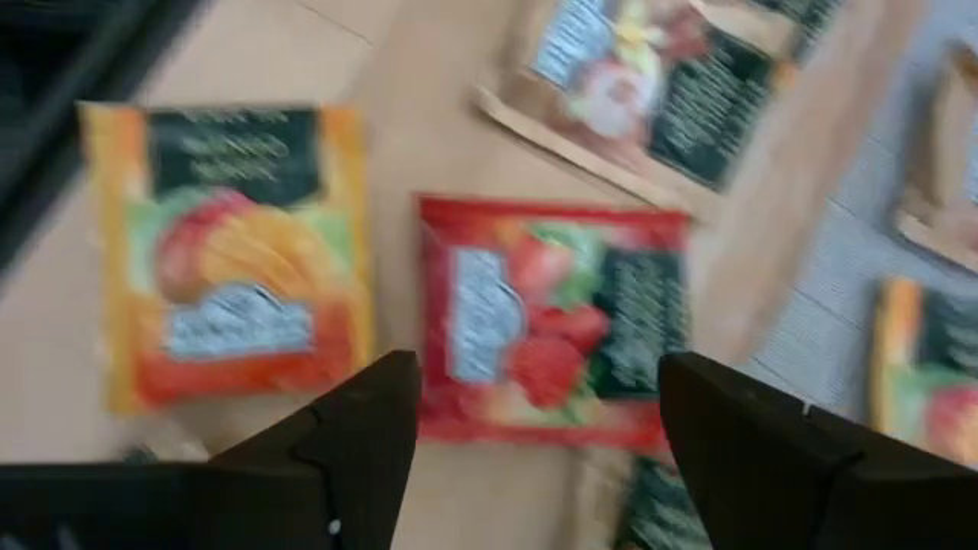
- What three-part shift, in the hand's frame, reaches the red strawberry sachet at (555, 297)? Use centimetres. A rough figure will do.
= right by 1; up by 0; forward by 3
